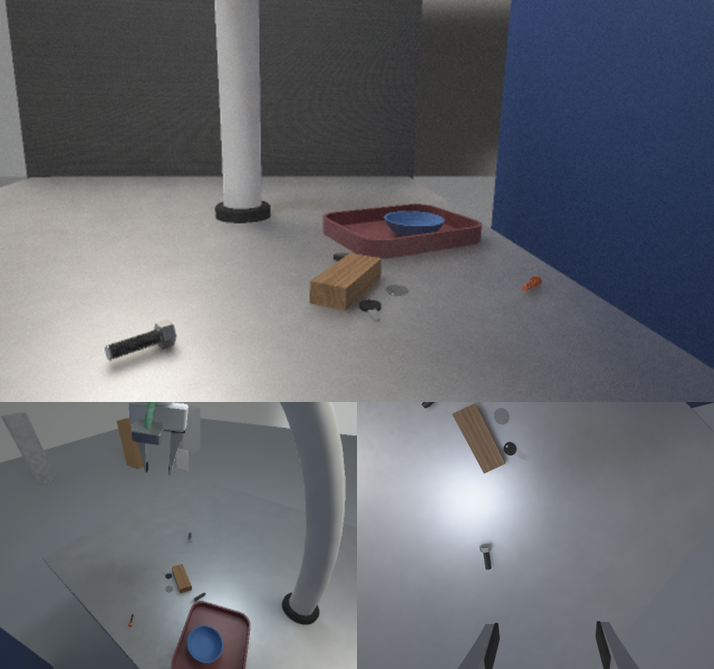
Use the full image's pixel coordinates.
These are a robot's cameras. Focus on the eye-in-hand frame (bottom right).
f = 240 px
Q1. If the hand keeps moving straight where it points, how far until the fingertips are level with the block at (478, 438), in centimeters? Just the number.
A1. 28.6

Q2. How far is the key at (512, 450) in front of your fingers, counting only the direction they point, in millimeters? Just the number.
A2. 312

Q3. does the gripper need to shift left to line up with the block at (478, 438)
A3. yes

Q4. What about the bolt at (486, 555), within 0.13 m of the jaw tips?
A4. no

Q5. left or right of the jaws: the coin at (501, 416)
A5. left

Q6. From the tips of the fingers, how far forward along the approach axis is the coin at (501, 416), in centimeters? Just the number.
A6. 31.3

